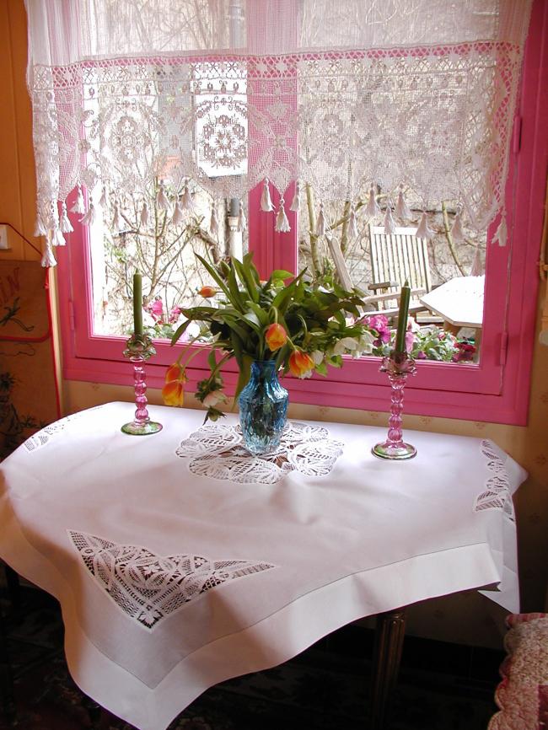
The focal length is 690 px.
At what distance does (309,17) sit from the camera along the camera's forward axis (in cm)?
162

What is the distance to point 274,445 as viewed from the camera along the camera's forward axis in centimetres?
165

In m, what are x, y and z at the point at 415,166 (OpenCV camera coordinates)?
(0.33, -0.46, 1.61)

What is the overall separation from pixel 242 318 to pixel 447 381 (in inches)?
25.7

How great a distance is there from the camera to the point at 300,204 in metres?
1.83

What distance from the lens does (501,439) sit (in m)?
1.84

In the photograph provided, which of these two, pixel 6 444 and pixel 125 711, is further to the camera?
pixel 6 444

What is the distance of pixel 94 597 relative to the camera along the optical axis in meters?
1.17

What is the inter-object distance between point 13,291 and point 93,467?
0.84 m

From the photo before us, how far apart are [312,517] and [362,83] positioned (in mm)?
992

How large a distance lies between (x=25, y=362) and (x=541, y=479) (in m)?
1.58

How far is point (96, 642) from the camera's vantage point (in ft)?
3.76

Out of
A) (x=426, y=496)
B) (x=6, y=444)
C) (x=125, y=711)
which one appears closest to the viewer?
(x=125, y=711)

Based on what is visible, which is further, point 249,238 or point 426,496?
point 249,238

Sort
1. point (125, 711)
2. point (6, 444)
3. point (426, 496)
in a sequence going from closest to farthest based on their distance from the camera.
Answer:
point (125, 711) < point (426, 496) < point (6, 444)

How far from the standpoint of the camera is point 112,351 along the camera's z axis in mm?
2158

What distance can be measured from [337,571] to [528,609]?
1.00 meters

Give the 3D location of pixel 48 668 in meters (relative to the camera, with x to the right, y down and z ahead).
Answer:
(-0.64, 0.87, 1.99)

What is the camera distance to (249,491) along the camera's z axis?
57.5 inches

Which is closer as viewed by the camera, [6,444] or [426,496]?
[426,496]

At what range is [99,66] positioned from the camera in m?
1.78

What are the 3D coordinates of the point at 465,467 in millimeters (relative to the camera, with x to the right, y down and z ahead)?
(443, 237, 1604)

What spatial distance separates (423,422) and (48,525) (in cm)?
103
